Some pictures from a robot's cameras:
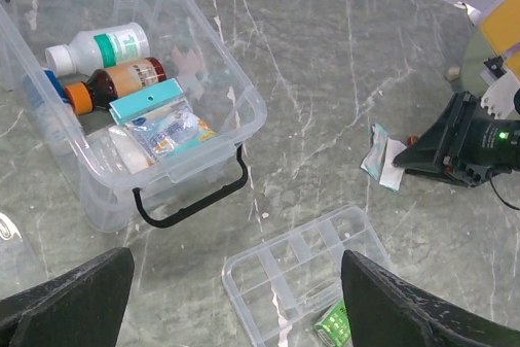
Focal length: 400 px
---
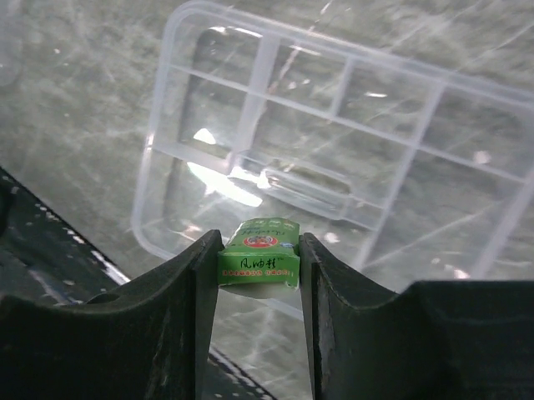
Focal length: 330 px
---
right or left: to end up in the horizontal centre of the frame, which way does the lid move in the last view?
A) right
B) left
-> B
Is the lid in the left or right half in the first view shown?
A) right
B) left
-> B
